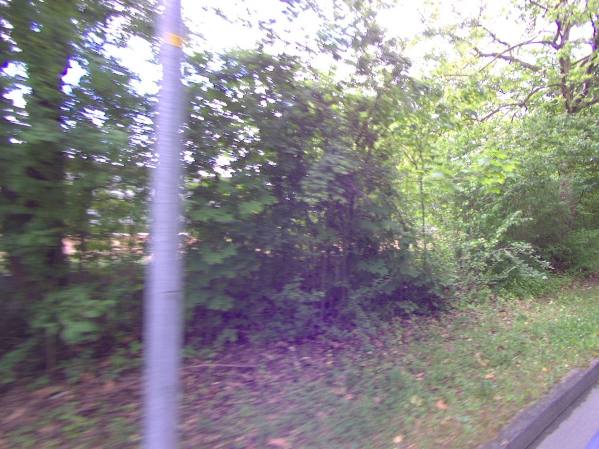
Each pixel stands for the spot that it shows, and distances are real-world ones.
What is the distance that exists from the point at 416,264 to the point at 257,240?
3.23m

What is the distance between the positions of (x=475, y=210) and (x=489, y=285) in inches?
72.5

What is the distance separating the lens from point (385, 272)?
496cm

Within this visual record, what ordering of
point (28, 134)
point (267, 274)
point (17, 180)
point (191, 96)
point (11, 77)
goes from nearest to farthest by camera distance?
point (191, 96) → point (28, 134) → point (11, 77) → point (17, 180) → point (267, 274)

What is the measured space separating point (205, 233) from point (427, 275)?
358cm

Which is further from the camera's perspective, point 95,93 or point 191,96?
point 95,93

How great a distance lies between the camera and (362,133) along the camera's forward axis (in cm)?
453

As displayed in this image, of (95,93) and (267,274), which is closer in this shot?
(95,93)

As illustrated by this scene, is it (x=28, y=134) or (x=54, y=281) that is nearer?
(x=28, y=134)

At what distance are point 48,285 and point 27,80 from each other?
1.80 m

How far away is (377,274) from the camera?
15.8 feet

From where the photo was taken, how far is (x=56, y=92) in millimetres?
2843

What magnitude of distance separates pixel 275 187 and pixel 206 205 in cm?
74

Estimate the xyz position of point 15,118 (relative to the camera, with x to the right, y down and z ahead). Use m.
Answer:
(-1.66, -0.60, 2.33)

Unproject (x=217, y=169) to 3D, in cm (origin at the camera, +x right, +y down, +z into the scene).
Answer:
(-82, -53, 391)

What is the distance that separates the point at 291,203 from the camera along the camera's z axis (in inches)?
163

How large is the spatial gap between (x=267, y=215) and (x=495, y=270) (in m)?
5.14

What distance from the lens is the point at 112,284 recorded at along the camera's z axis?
3.87m

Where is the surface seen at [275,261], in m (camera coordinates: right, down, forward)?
(-0.25, 0.38, 4.13)

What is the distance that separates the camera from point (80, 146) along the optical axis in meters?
3.68

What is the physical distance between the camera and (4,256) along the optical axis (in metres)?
2.62

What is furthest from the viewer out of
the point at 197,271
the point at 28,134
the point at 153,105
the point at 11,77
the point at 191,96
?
the point at 197,271

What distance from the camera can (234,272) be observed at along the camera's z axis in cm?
391
